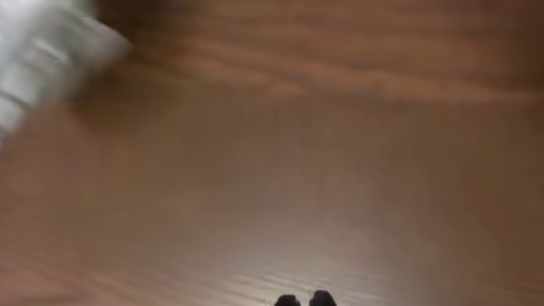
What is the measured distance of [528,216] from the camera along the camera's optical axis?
24.9cm

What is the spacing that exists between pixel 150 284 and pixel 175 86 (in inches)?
6.12

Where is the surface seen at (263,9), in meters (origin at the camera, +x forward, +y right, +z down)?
(0.327, -0.006, -0.107)

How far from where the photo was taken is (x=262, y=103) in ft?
1.049

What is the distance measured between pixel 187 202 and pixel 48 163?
142mm

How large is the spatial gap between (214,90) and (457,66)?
175mm

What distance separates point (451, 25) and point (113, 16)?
10.71 inches

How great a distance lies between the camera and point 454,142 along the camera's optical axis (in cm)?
26.9

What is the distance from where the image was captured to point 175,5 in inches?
14.00

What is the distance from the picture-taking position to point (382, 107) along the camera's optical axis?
287 mm

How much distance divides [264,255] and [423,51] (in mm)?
178

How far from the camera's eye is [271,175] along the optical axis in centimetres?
31.1

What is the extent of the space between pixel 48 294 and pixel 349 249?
26.1 cm

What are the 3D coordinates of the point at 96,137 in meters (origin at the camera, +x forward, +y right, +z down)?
(0.370, -0.145, -0.013)

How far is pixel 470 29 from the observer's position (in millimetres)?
272

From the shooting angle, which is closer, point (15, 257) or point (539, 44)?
point (539, 44)

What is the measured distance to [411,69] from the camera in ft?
0.929

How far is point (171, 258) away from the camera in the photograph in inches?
13.11

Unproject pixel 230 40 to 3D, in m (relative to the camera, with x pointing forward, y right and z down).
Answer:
(0.334, -0.031, -0.086)

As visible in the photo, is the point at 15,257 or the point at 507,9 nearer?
the point at 507,9
